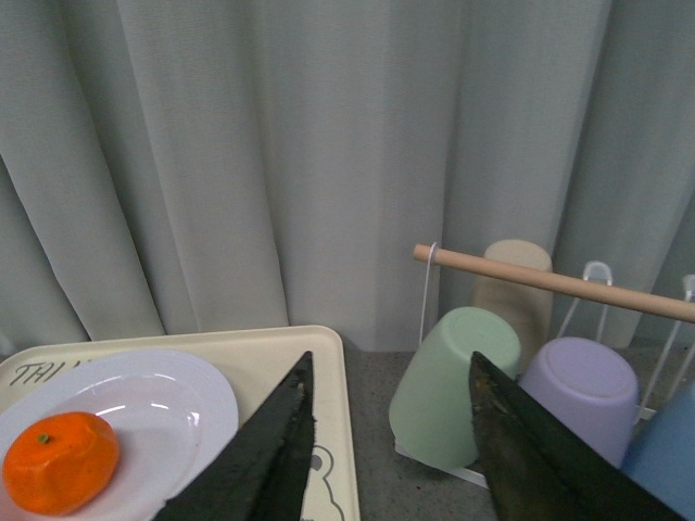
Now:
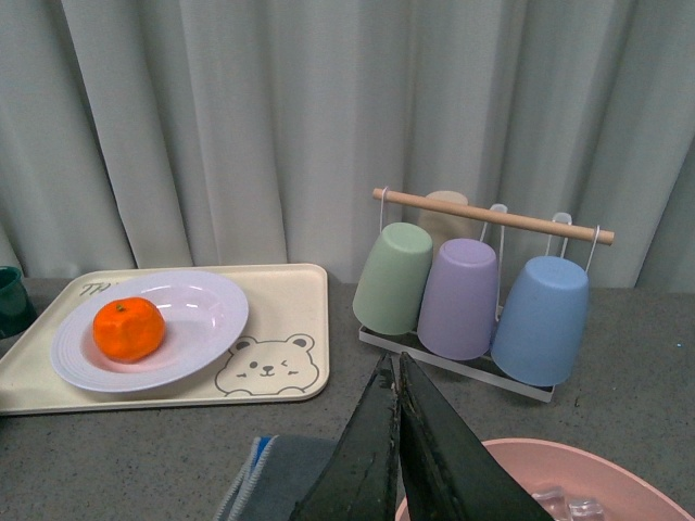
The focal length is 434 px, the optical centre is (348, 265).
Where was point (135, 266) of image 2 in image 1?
[87, 338]
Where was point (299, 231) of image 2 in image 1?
[303, 287]
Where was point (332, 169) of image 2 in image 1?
[348, 210]
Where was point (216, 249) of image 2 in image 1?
[194, 313]
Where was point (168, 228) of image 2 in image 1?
[127, 292]
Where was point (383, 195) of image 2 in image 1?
[431, 257]
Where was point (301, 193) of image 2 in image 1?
[304, 241]
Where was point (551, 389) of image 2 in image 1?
out of view
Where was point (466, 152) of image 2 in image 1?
[535, 182]
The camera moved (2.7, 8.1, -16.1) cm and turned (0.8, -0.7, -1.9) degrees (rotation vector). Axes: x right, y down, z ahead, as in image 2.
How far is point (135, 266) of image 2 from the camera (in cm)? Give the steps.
Match in image 1: (87, 338)
Lens distortion: small
Corrected for the turn = (87, 338) rotated by (-0.8, 0.7, 1.9) degrees = (91, 335)
Parallax in y = 335 - 266 = 69 px
Pixels from centre = 335 - 265 = 70 px
Depth = (focal length * move down - pixels from centre * move ahead) / parallax = (434 * 8.1 - 70 * (-16.1)) / 69 = (3515.4 - (-1127)) / 69 = 4642.4 / 69 = 67.3 cm
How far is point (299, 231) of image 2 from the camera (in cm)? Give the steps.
Match in image 1: (303, 287)
Lens distortion: small
Corrected for the turn = (303, 287) rotated by (-0.8, 0.7, 1.9) degrees = (308, 292)
Parallax in y = 292 - 231 = 61 px
Pixels from centre = 292 - 265 = 27 px
Depth = (focal length * move down - pixels from centre * move ahead) / parallax = (434 * 8.1 - 27 * (-16.1)) / 61 = (3515.4 - (-434.7)) / 61 = 3950.1 / 61 = 64.8 cm
